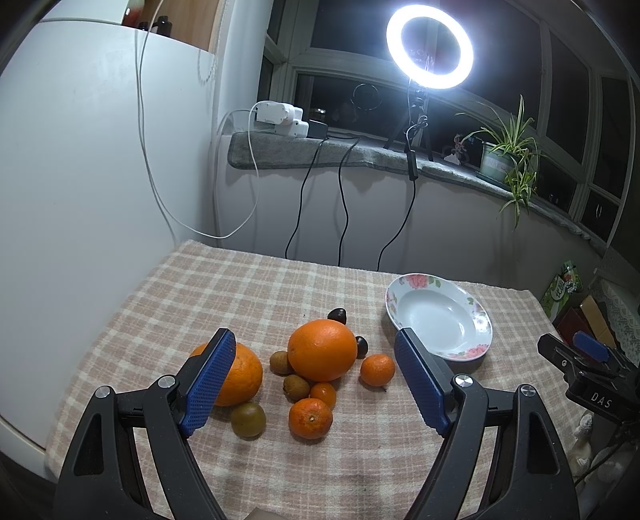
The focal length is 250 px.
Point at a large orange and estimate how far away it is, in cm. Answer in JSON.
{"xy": [323, 349], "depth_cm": 21.6}
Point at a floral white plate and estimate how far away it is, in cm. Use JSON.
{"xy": [452, 324], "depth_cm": 32.8}
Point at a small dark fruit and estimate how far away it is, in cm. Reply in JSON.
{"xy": [334, 313], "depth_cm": 31.3}
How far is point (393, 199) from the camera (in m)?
0.54
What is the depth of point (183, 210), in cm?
43.5
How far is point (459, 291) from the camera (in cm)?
36.1
